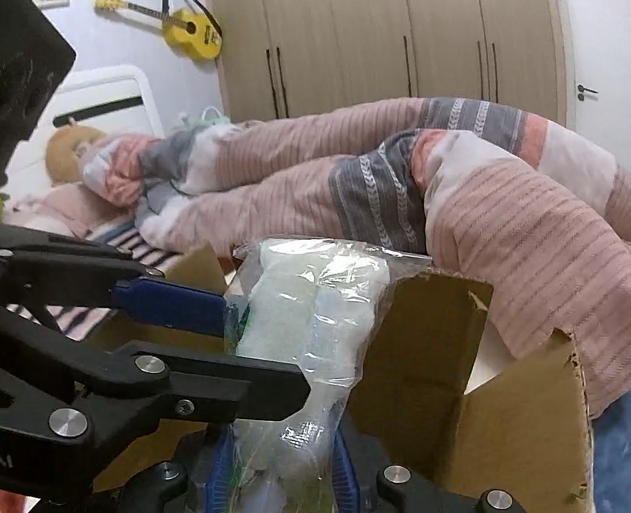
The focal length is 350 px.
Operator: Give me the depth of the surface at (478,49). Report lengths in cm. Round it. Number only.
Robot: 153
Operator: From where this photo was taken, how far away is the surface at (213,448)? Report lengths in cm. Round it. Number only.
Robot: 8
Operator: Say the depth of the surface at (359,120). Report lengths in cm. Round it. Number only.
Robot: 56
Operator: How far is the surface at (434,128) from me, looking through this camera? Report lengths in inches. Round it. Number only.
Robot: 20
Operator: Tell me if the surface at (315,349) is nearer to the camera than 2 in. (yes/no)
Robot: No.
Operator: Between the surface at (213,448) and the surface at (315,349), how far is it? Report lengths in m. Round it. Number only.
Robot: 0.05
